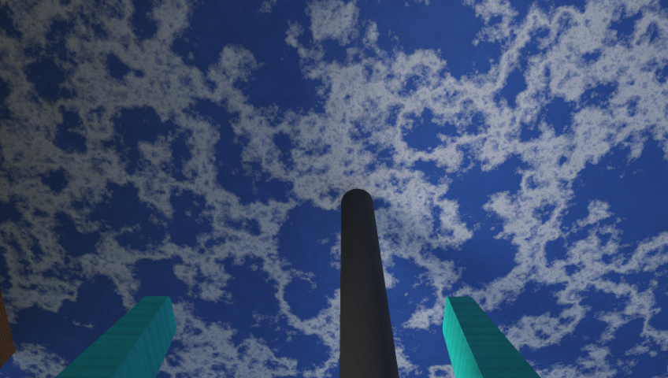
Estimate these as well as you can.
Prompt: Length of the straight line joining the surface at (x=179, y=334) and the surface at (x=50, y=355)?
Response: ~0.486 meters.

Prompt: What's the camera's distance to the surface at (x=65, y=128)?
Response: ~1.080 meters.

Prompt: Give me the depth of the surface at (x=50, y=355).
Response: ~1.426 meters.

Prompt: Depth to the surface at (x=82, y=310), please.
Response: ~1.339 meters.

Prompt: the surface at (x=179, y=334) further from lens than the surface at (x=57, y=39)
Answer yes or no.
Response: Yes.

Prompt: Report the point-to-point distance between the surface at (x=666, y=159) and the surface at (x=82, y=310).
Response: ~1.798 meters.

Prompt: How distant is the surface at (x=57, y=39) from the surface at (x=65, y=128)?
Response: ~0.226 meters.

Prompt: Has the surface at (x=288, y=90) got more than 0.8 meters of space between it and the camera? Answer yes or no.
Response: Yes.

